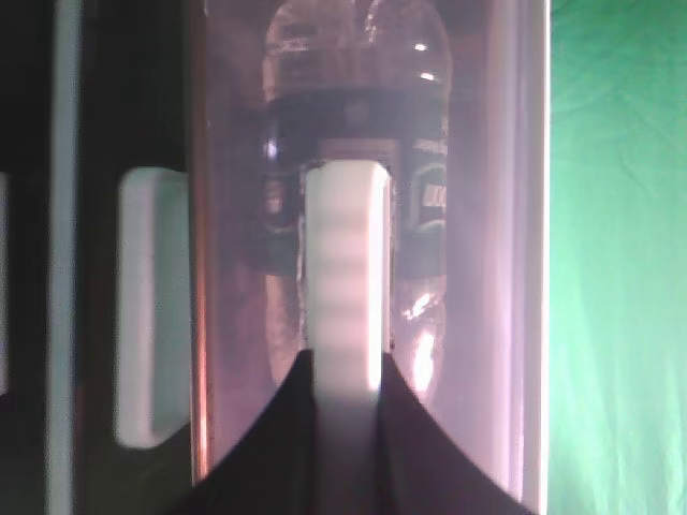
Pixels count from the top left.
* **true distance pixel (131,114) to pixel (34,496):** 17.4cm
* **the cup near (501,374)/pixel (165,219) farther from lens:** cup not visible
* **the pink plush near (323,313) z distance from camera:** pink plush not visible
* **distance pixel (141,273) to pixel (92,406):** 6.7cm
